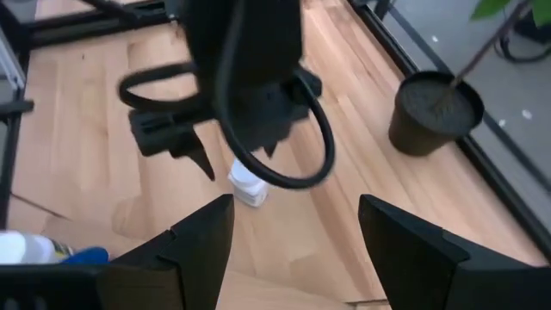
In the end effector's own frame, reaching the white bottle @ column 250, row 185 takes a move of 42 mm to the left, 109 mm down and 237 mm forward.
